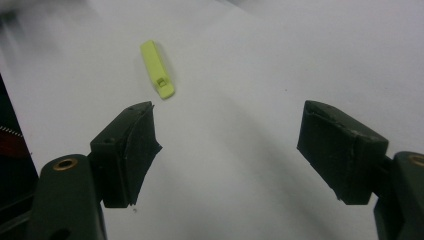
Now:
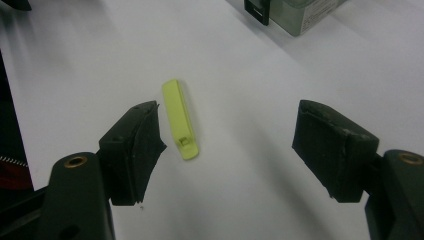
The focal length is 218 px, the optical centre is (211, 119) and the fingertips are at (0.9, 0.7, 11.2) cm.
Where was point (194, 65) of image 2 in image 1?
[167, 30]
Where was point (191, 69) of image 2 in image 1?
[165, 33]
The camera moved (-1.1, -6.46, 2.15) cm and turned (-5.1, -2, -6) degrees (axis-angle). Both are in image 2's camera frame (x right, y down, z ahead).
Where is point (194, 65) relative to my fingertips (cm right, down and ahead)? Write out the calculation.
Match in image 1: (167, 30)
Lens distortion: small
Without the rotation = (167, 30) rotated by (5.1, 2, 6) degrees = (184, 3)
Parallax in y = 3 - 65 = -62 px
Pixels from centre = 3 - 119 = -116 px
Depth = (focal length × move down - pixels from centre × move ahead) / parallax = (218 × (-6.46) - (-116) × 2.15) / (-62) = (-1408.28 - (-249.4)) / (-62) = -1158.88 / (-62) = 18.7 cm
Right of the camera = (x - centre x) × depth / focal length = (194 - 211) × 18.7 / 218 = -1.5 cm
Down from the camera = (y - centre y) × depth / focal length = (65 - 119) × 18.7 / 218 = -4.6 cm
From the fingertips = (right, down, depth) - fingertips = (-1.5, -4.6, 18.7) - (0.9, 0.7, 11.2) = (-2.4, -5.3, 7.5) cm
If I closed now, would that point be between the fingertips? no
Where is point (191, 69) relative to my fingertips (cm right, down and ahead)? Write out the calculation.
Match in image 1: (165, 33)
Lens distortion: small
Without the rotation = (165, 33) rotated by (5.1, 2, 6) degrees = (182, 6)
Parallax in y = 6 - 69 = -63 px
Pixels from centre = 6 - 119 = -113 px
Depth = (focal length × move down - pixels from centre × move ahead) / parallax = (218 × (-6.46) - (-113) × 2.15) / (-63) = (-1408.28 - (-242.95)) / (-63) = -1165.33 / (-63) = 18.5 cm
Right of the camera = (x - centre x) × depth / focal length = (191 - 211) × 18.5 / 218 = -1.7 cm
Down from the camera = (y - centre y) × depth / focal length = (69 - 119) × 18.5 / 218 = -4.2 cm
From the fingertips = (right, down, depth) - fingertips = (-1.7, -4.2, 18.5) - (0.9, 0.7, 11.2) = (-2.6, -4.9, 7.3) cm
If I closed now, would that point be between the fingertips? no
